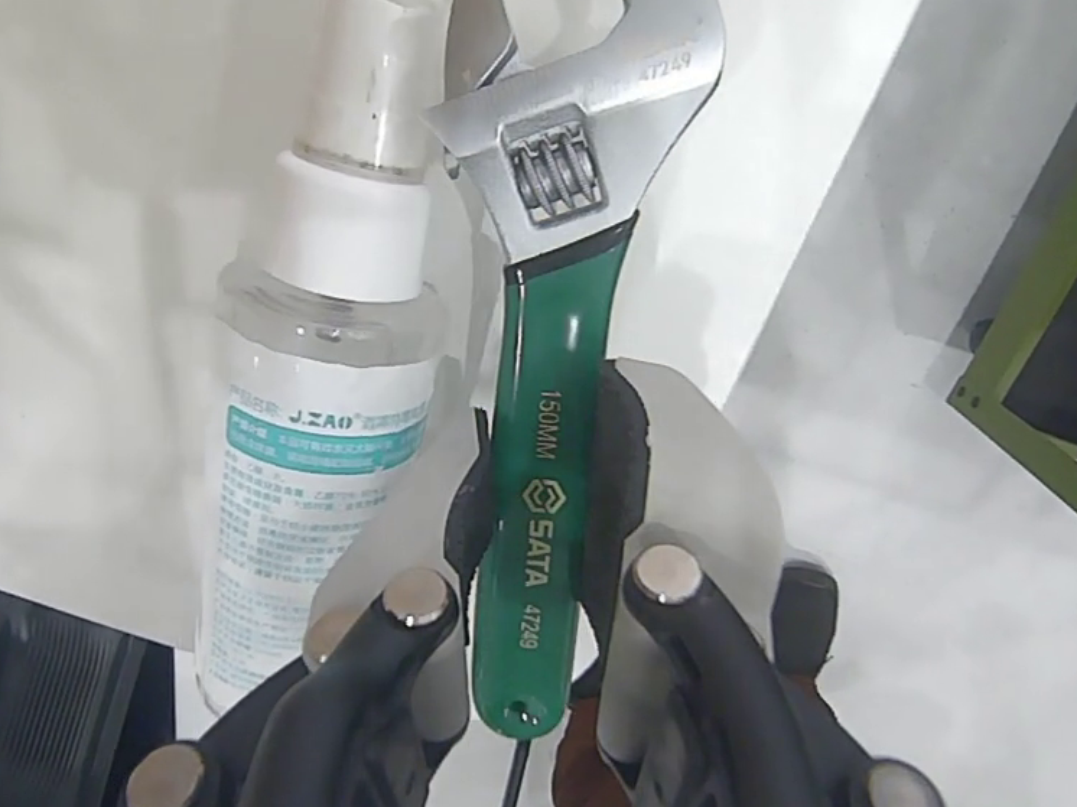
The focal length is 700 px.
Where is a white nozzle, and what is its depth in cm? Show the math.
Position in the image: (374, 59)
Opposite edges: (316, 59), (429, 82)
Size in the image = √((429 - 316)² + (82 - 59)²) = 115 px
Actual size ≈ 1.7 cm
Distance from the camera = focal length × actual size / size in the image = 700 × 1.7 / 115 = 10.3 cm
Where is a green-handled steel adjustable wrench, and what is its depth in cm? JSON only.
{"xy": [566, 145], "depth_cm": 10.7}
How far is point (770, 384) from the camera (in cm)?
78.1
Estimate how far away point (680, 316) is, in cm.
13.7
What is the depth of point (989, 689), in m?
0.952
